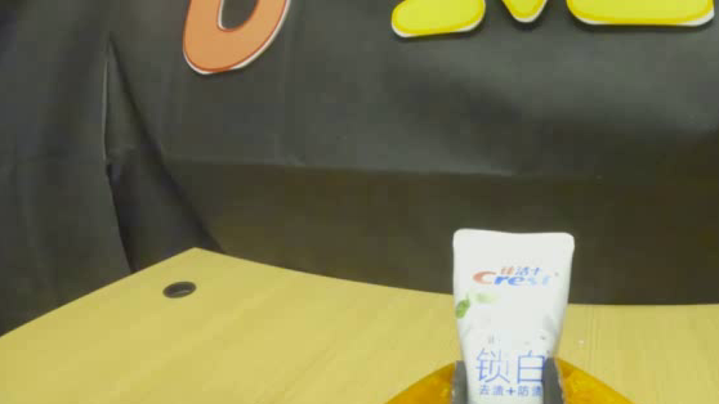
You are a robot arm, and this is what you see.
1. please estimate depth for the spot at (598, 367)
The depth of the spot at (598, 367) is 303 mm.
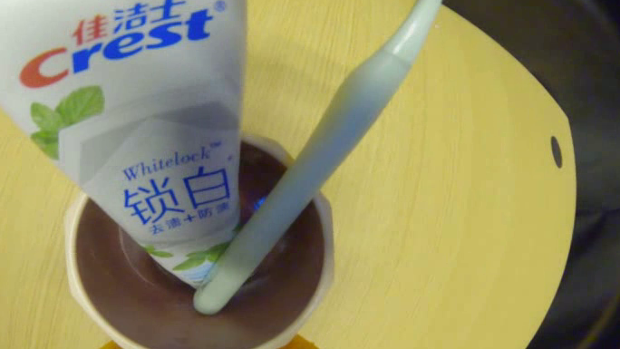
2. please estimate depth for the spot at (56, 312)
The depth of the spot at (56, 312) is 122 mm.
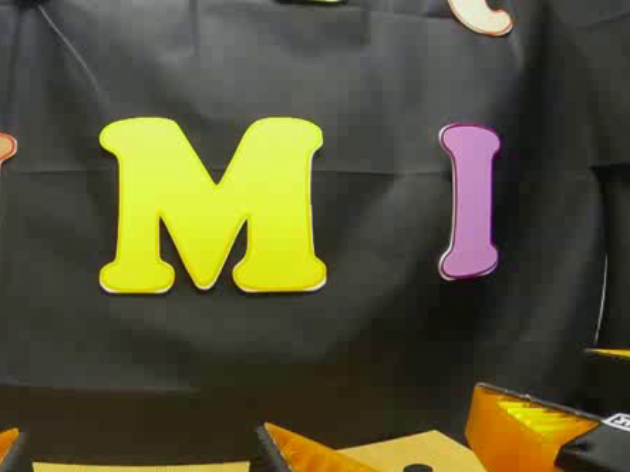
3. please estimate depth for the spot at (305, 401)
The depth of the spot at (305, 401) is 731 mm.
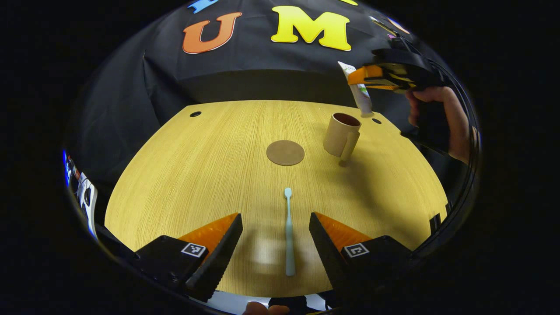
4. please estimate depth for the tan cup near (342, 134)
The depth of the tan cup near (342, 134) is 280 mm.
